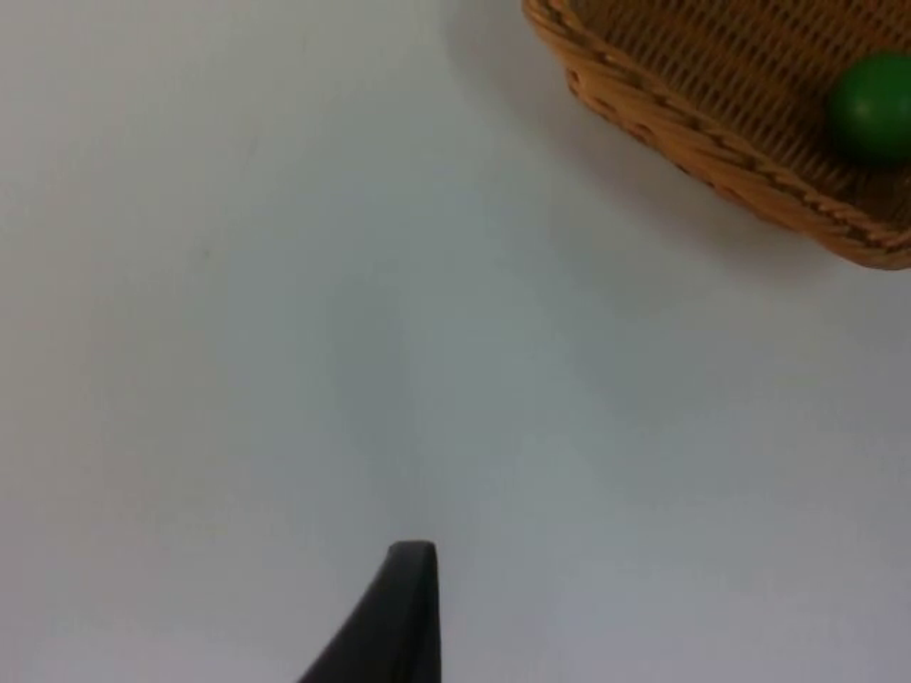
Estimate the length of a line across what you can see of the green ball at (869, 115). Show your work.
Real size ≈ 4.1 cm
Edges: (869, 57), (869, 162)
Size in the image = 162 − 57 = 105 px
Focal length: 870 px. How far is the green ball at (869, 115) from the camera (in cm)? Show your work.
Distance from the camera = focal length × real size / size in the image = 870 × 4.1 / 105 = 34.0 cm
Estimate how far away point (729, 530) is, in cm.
35.1
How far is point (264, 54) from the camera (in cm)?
38.9
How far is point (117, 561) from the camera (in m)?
0.333
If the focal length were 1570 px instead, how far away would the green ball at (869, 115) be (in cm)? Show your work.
Distance from the camera = focal length × real size / size in the image = 1570 × 4.1 / 105 = 61.3 cm
